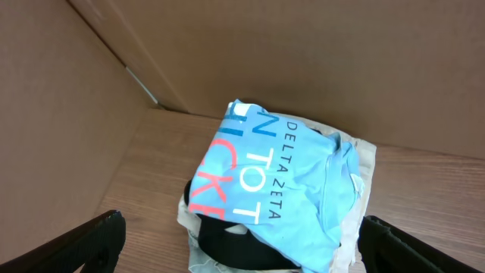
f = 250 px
Question: I want to know the distance between the gripper fingertips and the blue cloth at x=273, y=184.
A) 5.6 inches B) 9.3 inches
Answer: B) 9.3 inches

